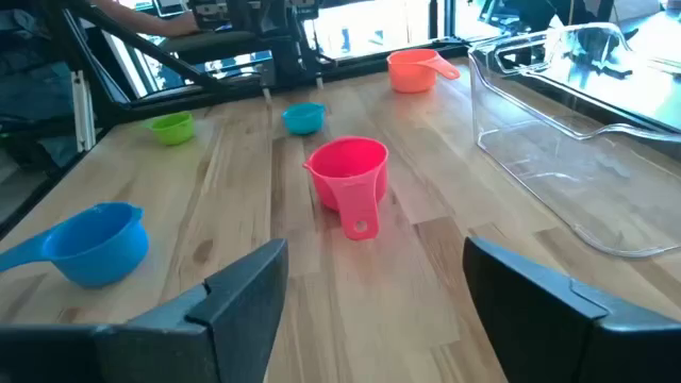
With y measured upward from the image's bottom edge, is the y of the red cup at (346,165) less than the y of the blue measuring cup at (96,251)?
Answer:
no
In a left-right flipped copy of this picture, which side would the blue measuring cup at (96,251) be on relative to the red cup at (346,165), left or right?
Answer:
right
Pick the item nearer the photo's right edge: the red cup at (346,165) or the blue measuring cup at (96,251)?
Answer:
the red cup
